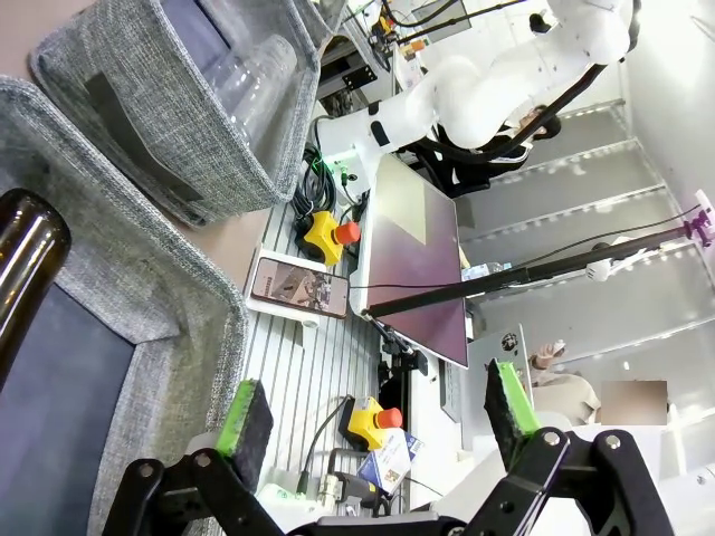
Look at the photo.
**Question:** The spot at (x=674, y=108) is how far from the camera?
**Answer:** 2.198 meters

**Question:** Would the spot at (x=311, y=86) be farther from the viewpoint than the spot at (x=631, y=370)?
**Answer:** no

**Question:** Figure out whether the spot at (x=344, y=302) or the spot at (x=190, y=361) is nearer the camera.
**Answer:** the spot at (x=190, y=361)

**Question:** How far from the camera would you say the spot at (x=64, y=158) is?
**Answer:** 0.173 meters

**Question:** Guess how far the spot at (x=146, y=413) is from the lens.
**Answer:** 0.243 meters

